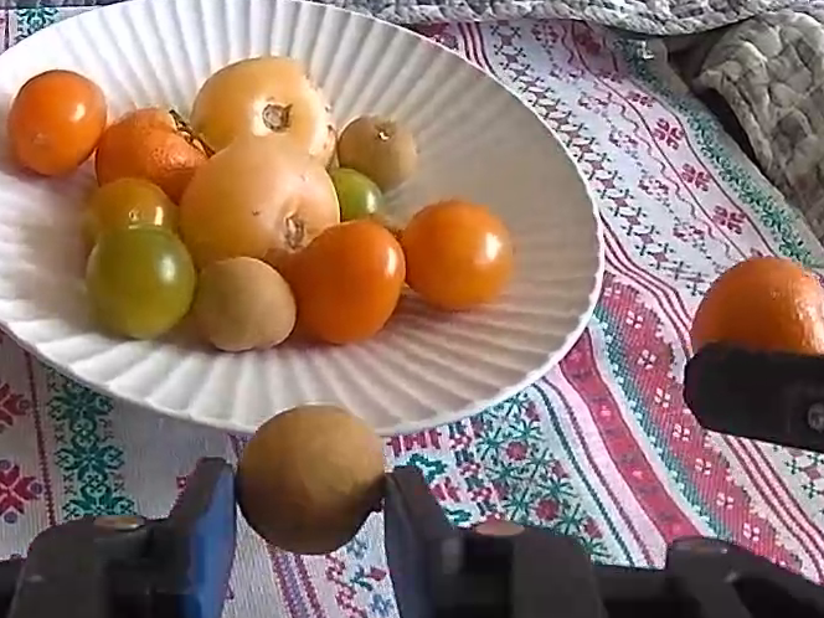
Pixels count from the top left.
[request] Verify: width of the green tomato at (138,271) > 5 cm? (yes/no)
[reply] No.
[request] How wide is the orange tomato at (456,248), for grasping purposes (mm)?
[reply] About 32 mm.
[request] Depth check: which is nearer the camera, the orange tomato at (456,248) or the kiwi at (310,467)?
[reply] The kiwi.
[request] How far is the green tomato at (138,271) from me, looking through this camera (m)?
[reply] About 0.237 m.
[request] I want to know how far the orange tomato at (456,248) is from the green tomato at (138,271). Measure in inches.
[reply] About 3.6 in.
